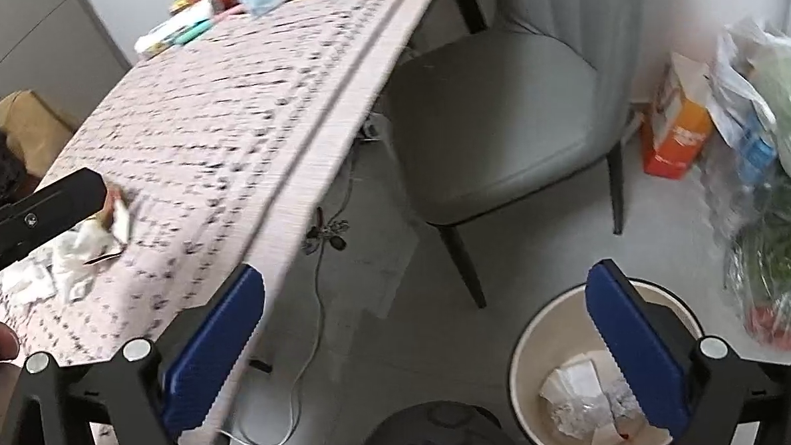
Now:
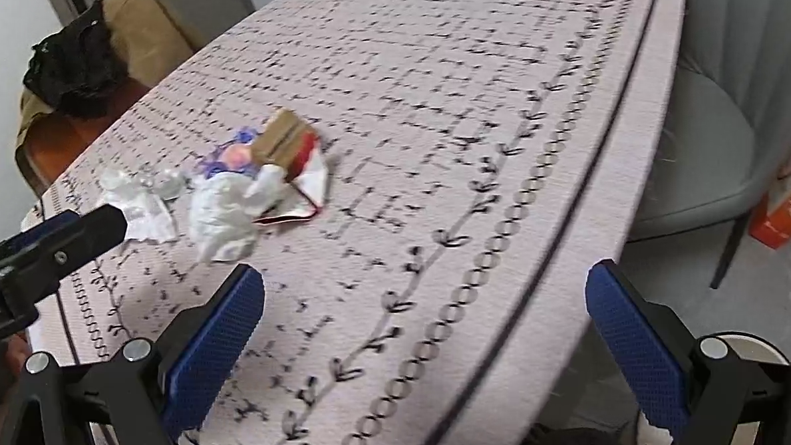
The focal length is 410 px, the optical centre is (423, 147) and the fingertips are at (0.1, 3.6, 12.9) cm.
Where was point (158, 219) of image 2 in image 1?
[42, 281]
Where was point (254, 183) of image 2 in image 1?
[79, 236]
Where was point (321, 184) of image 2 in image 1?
[125, 226]
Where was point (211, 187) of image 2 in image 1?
[55, 245]
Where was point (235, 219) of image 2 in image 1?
[73, 265]
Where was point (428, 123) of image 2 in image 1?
[194, 159]
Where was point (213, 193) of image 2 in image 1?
[56, 248]
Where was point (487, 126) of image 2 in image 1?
[230, 150]
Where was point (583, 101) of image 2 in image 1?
[305, 107]
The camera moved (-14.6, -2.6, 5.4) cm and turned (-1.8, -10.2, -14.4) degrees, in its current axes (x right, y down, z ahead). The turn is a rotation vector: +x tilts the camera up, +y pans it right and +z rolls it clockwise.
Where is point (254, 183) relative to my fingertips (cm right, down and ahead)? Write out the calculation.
Same point in image 1: (79, 236)
Lens distortion: too large to triangulate
Depth ~ 24.8 cm
Right of the camera ~ -10.9 cm
Down from the camera ~ 2.3 cm
Offset = (right, down, depth) - fingertips = (-10.9, 2.3, 24.8) - (0.1, 3.6, 12.9) = (-11.0, -1.3, 11.9) cm
Between the fingers? no
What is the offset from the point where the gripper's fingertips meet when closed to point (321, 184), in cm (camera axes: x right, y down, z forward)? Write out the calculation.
Same point in image 1: (125, 226)
Lens distortion: too large to triangulate
Depth ~ 27.9 cm
Right of the camera ~ -7.1 cm
Down from the camera ~ 2.6 cm
Offset = (right, down, depth) - fingertips = (-7.1, 2.6, 27.9) - (0.1, 3.6, 12.9) = (-7.2, -1.0, 15.0) cm
Between the fingers? no
